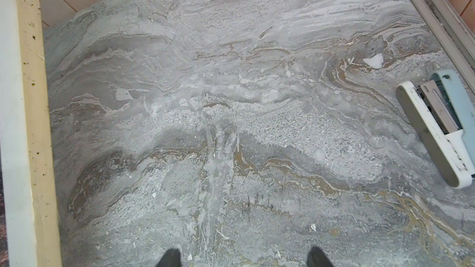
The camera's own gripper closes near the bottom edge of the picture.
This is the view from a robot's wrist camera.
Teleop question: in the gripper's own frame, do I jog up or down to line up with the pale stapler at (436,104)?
down
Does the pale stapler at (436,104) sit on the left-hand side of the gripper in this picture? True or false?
false
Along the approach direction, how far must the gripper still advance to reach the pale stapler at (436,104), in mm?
~171 mm
